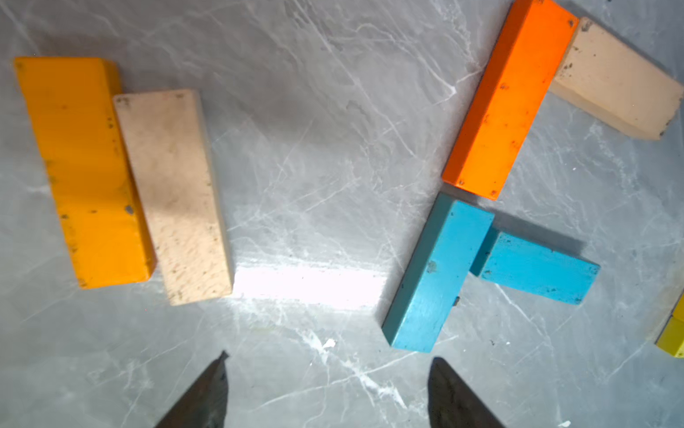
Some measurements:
The distance from the camera to the amber block seen at <85, 170> is 113 mm.
Measured point to point, the amber block seen at <85, 170> and the tan block seen at <174, 194> are 33 mm apart.
Of the tan block seen at <174, 194> and the point at <566, 87>, the one in front from the camera's view is the tan block seen at <174, 194>.
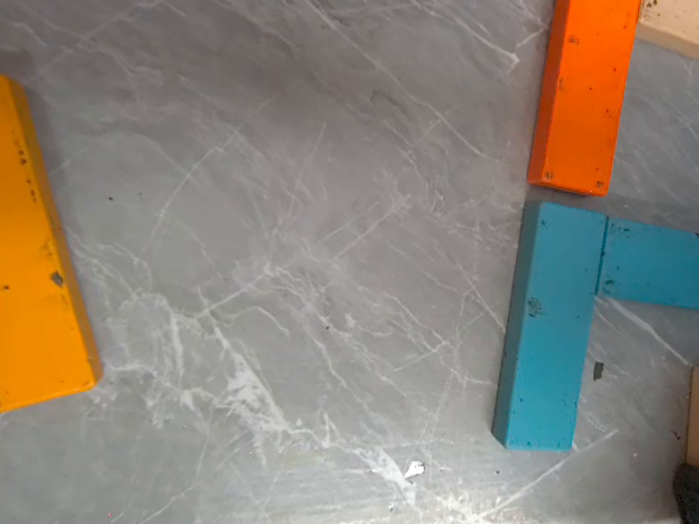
The distance from the camera to the point at <566, 304> is 217 mm.
Measured point to point, the point at <148, 422> and the point at <176, 73> are 108 mm apart.
